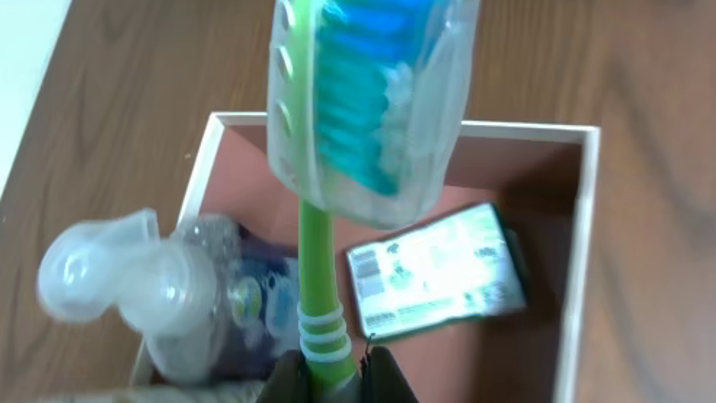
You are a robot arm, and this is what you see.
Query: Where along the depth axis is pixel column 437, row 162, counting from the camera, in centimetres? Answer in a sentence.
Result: The z-distance from the camera to pixel column 437, row 162 is 7.8 centimetres.
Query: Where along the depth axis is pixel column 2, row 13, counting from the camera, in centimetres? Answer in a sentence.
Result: The z-distance from the camera to pixel column 2, row 13 is 43.6 centimetres.
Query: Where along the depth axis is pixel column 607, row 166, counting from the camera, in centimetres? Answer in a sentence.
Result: The z-distance from the camera to pixel column 607, row 166 is 27.1 centimetres.
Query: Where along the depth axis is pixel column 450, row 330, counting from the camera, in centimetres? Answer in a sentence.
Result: The z-distance from the camera to pixel column 450, row 330 is 27.0 centimetres.
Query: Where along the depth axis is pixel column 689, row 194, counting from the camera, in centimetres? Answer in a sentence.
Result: The z-distance from the camera to pixel column 689, row 194 is 25.4 centimetres.
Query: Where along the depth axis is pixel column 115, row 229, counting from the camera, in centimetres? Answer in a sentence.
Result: The z-distance from the camera to pixel column 115, row 229 is 17.8 centimetres.
